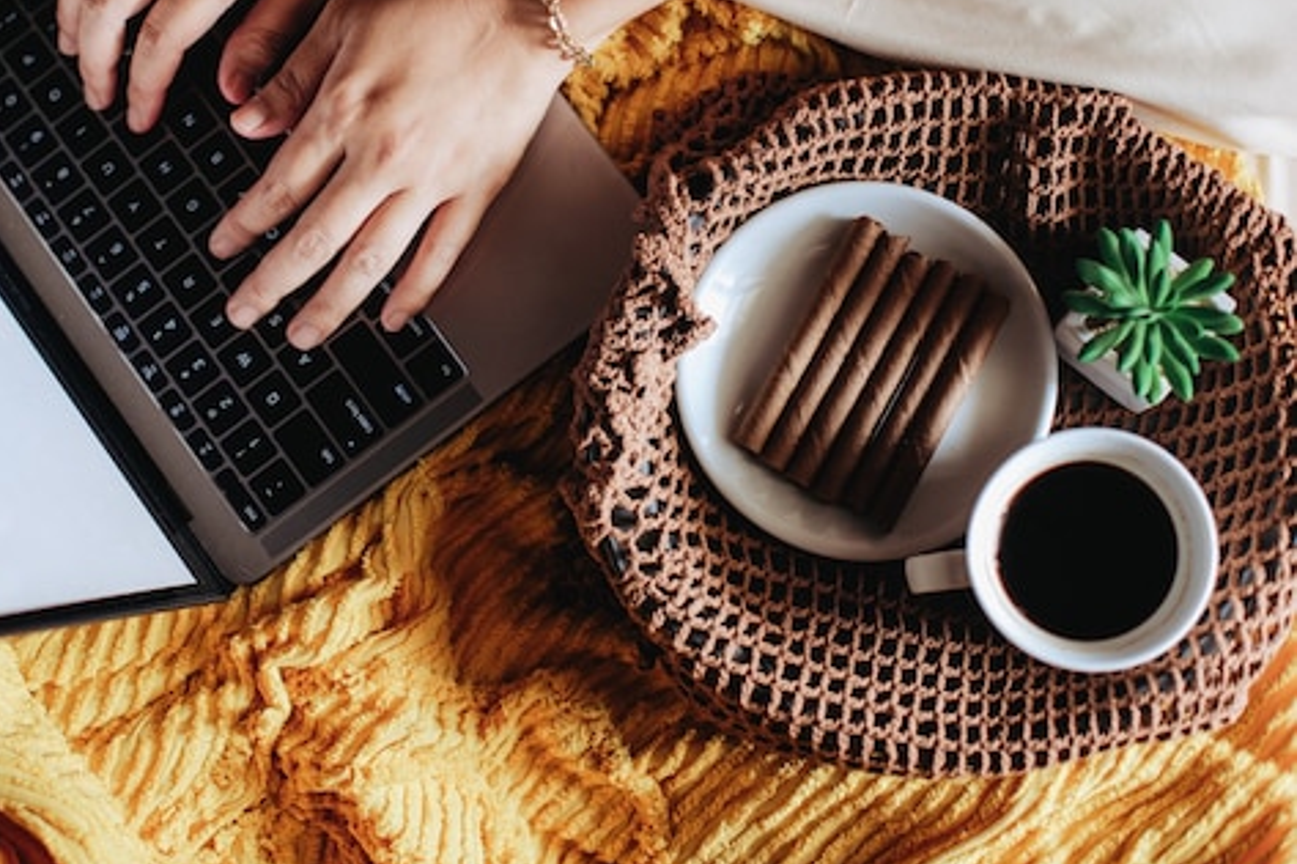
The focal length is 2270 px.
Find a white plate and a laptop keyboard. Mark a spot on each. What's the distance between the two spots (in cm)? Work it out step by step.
White plate: at (774, 308), depth ≈ 91.4 cm
Laptop keyboard: at (149, 212), depth ≈ 93.3 cm
Offset in the image plane ≈ 25.7 cm
Depth offset = 93.3 - 91.4 = 1.9 cm
Straight-line distance = √(offset in the image plane² + depth offset²) = √(25.7² + 1.9²) = 25.8 cm
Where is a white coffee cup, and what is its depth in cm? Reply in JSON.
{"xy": [1084, 549], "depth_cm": 86.1}
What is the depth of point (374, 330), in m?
0.917
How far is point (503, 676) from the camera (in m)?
0.953
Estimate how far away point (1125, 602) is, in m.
0.850
